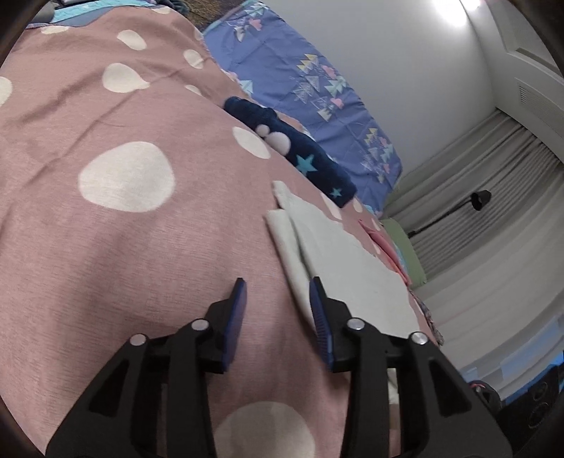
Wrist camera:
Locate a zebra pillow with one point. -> No zebra pillow in view
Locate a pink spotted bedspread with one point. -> column 140, row 247
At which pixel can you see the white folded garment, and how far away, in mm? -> column 337, row 257, 253 mm
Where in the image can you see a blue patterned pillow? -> column 317, row 88
